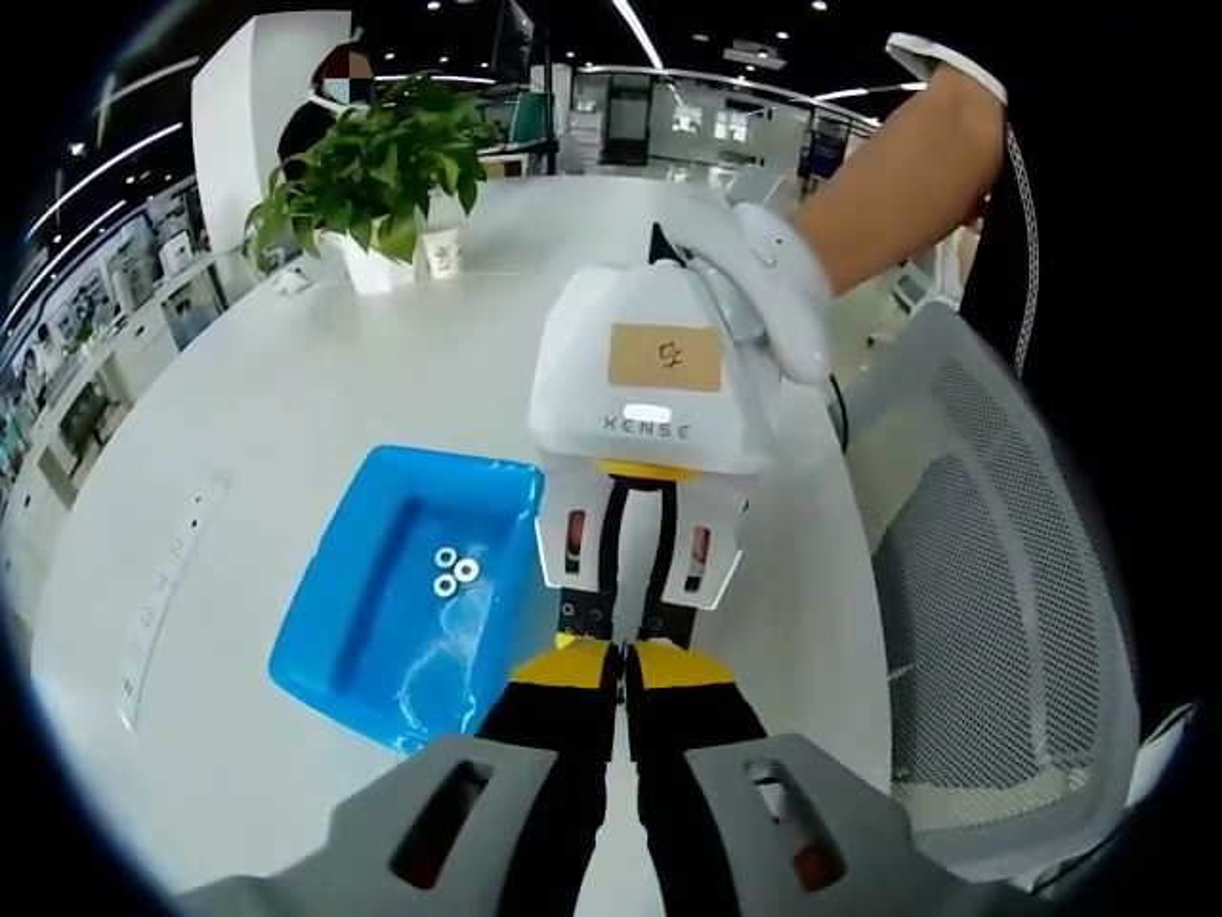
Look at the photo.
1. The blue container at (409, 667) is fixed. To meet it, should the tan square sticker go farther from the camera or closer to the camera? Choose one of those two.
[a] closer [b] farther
b
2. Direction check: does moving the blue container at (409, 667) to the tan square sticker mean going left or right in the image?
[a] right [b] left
a
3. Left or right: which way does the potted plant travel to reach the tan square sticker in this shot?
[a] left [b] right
b
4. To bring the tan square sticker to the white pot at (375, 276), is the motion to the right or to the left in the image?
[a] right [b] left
b
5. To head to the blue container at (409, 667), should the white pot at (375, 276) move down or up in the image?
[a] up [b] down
b
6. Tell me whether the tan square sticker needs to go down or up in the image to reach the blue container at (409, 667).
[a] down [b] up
a
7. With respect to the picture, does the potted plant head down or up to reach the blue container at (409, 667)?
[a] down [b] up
a
